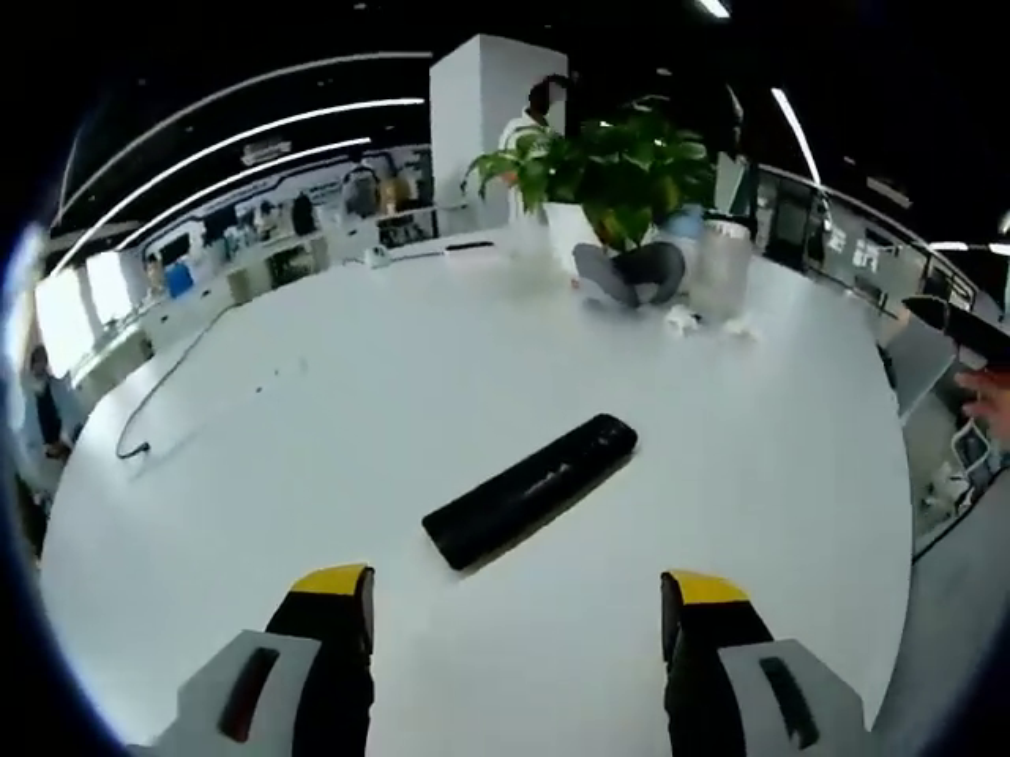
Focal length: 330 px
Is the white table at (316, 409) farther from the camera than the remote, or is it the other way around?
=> Of the white table and the remote, the more distant from the viewpoint is the white table.
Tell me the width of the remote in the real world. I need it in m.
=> To grasp the remote, the gripper must open about 0.041 m.
